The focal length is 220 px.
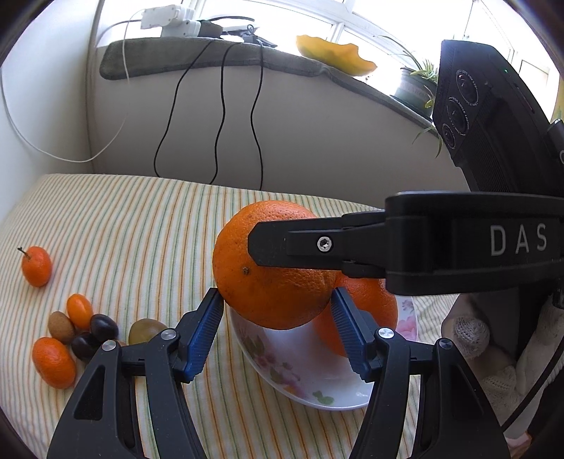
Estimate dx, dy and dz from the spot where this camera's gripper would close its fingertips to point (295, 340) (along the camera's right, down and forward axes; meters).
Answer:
(0.013, 0.046, 0.022)

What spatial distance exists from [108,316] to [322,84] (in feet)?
1.479

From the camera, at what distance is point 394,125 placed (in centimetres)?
39.7

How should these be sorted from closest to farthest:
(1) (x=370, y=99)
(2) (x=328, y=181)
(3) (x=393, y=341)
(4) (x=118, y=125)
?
(3) (x=393, y=341) → (4) (x=118, y=125) → (1) (x=370, y=99) → (2) (x=328, y=181)

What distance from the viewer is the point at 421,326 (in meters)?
0.203

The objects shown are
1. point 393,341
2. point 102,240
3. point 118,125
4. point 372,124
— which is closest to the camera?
point 393,341

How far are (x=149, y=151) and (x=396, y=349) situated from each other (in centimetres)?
46.1

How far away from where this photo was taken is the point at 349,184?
0.508 metres

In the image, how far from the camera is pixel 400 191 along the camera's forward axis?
54.5 cm

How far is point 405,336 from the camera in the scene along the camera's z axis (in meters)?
0.158

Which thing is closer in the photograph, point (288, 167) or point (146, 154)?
point (146, 154)

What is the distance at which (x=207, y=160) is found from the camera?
39.3 centimetres

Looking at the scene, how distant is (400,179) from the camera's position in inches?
20.23

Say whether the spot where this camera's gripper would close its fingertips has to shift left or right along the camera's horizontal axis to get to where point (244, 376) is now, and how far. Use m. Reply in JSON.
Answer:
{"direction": "left", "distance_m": 0.024}

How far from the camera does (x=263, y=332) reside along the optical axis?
141 millimetres

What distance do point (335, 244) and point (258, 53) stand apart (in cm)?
37.6

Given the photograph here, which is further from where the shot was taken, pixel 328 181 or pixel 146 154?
pixel 328 181

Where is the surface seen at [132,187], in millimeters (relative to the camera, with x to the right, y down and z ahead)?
(-182, -59, 222)

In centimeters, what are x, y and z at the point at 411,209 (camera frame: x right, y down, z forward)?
(2.5, -0.5, 3.5)

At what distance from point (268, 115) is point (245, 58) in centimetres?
12.0

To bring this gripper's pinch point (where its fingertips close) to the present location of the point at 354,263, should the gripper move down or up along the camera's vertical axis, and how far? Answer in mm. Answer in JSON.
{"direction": "up", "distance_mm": 27}

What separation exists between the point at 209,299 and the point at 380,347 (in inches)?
3.17

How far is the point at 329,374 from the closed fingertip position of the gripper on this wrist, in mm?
79

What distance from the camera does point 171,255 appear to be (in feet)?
0.601

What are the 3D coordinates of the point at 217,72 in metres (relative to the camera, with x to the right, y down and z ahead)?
(-0.101, -0.271, 0.277)

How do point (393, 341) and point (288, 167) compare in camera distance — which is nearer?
point (393, 341)

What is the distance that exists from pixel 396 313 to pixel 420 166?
0.533 m
